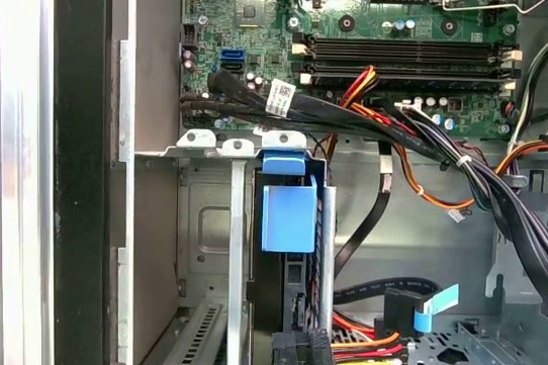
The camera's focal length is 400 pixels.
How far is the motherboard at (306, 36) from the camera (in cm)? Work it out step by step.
Real size ≈ 24.2 cm
Edge pixels: (182, 36), (516, 36)
Size in the image = 516 - 182 = 334 px
Depth = focal length · real size / size in the image = 400 · 24.2 / 334 = 29.0 cm
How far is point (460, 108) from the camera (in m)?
0.288
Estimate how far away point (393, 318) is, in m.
0.183
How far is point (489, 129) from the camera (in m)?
0.294
